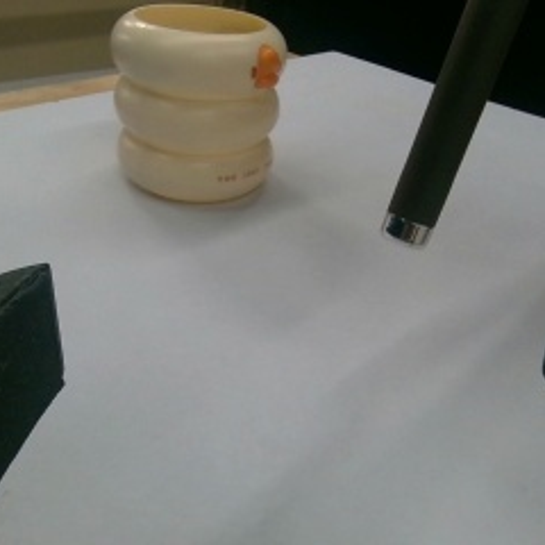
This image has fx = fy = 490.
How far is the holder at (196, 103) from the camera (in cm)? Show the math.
Physical size ≈ 9.6 cm
Edge pixels: (116, 104), (278, 104)
Size in pixels = 278 − 116 = 162 px
Depth = focal length × physical size ÷ size in pixels = 490 × 9.6 ÷ 162 = 29.0 cm
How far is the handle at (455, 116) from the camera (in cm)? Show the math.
Physical size ≈ 1.8 cm
Edge pixels: (427, 105), (476, 125)
Size in pixels = √((476 − 427)² + (125 − 105)²) = 53 px
Depth = focal length × physical size ÷ size in pixels = 490 × 1.8 ÷ 53 = 16.6 cm
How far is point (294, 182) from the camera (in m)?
0.353
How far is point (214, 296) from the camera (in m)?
0.246
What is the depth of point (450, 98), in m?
0.172
